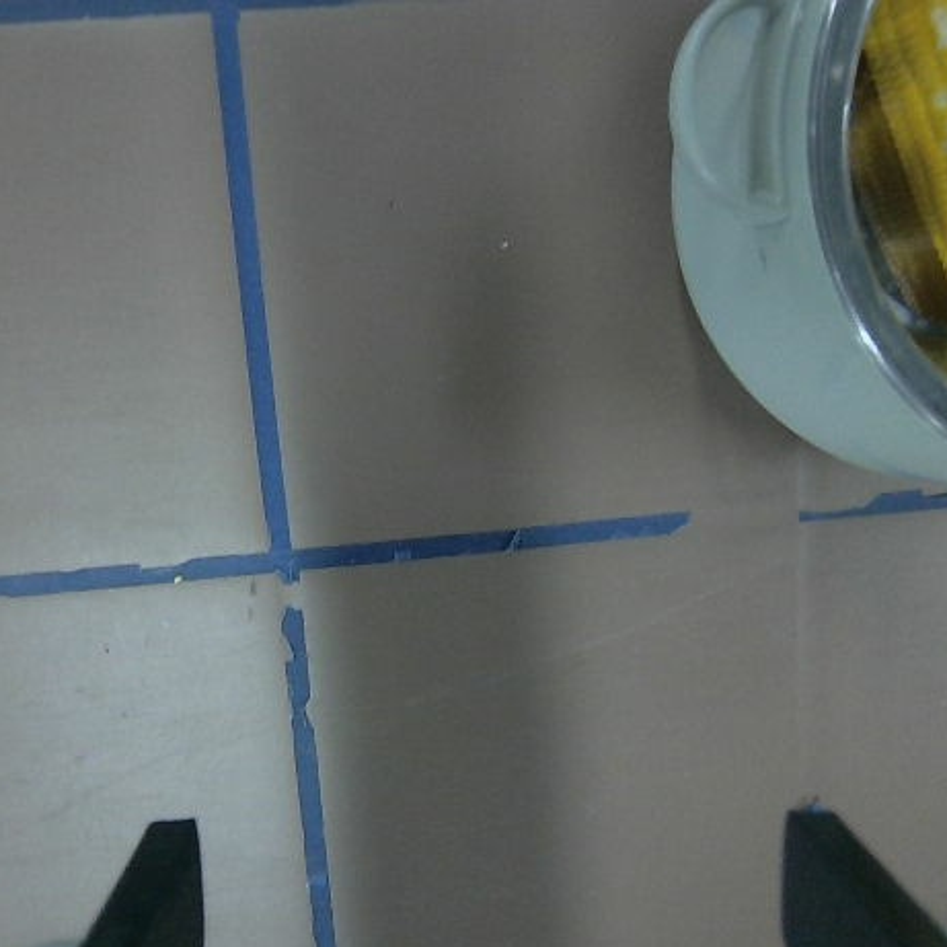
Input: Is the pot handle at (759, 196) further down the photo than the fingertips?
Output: No.
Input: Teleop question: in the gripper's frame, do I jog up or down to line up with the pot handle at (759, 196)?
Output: You'd move up.
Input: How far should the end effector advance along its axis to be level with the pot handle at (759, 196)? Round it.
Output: Around 0.15 m forward.
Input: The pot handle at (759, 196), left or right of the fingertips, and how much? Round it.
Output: It comes to 0.09 m right.
